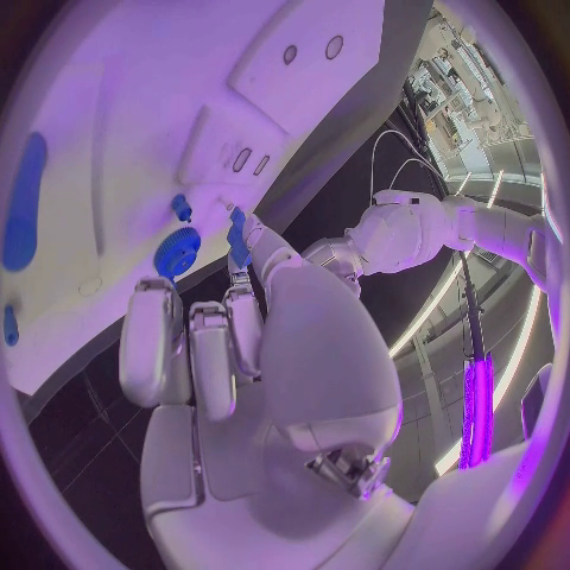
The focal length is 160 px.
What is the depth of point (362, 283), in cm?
95.2
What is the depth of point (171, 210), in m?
0.119
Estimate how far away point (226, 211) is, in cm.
20.4
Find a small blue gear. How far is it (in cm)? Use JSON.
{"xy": [177, 254], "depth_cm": 15.2}
